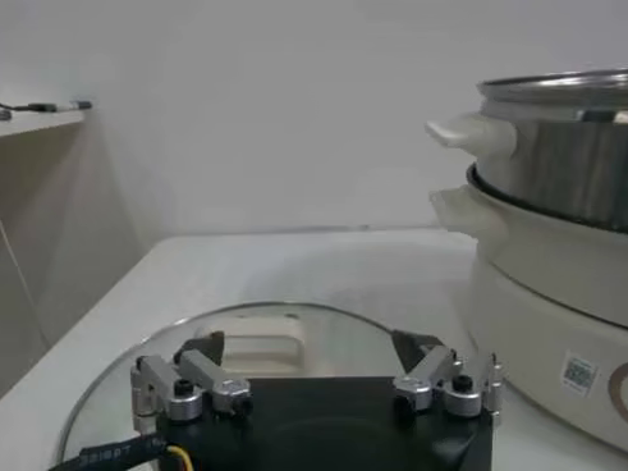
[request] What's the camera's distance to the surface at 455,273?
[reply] 52 cm
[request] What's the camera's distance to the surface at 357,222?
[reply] 67 cm
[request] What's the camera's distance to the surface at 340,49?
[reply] 58 cm
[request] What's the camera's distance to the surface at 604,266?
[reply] 25 cm
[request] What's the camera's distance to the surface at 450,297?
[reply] 46 cm
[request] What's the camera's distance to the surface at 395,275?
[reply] 52 cm
